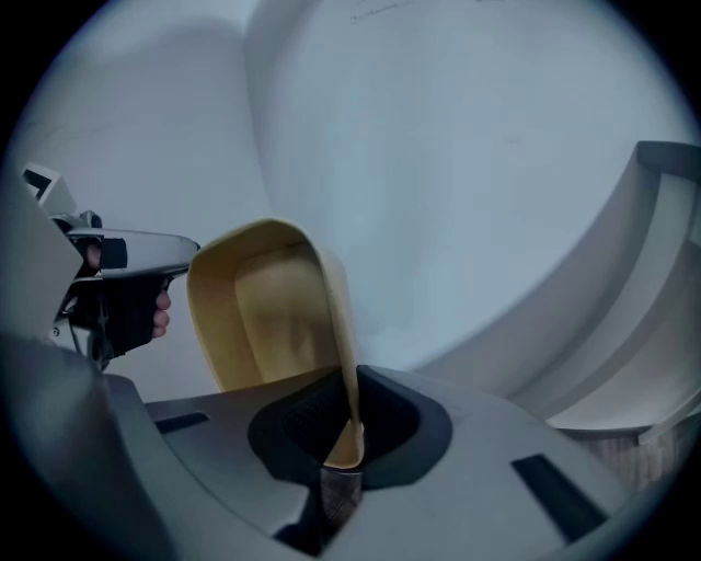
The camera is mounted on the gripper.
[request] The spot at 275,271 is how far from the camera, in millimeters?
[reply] 132mm
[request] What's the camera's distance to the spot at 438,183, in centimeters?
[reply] 15.5cm
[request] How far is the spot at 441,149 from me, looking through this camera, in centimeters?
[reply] 13.5cm
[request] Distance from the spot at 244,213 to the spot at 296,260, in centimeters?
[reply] 29.8cm
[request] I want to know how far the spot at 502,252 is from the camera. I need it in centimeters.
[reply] 15.0cm
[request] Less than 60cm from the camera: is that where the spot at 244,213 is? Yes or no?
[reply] yes
